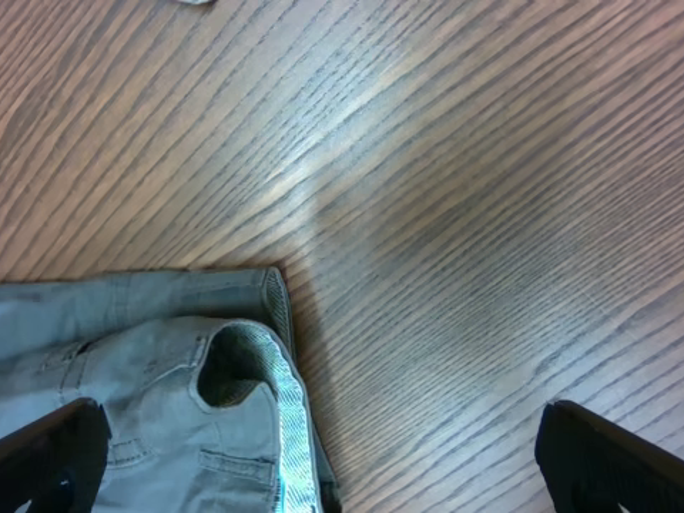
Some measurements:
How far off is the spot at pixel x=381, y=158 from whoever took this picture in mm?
232
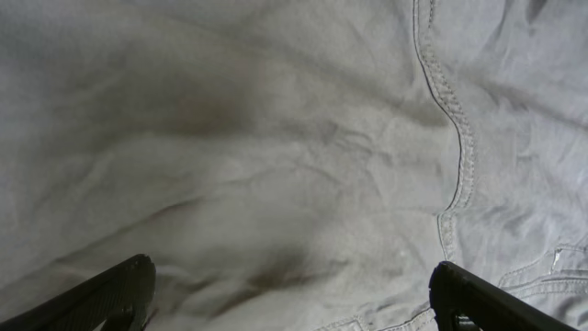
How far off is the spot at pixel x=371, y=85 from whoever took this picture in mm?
184
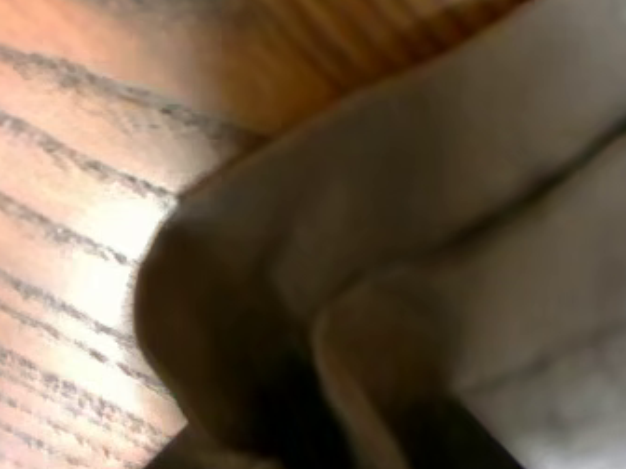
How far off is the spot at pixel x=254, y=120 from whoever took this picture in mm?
80
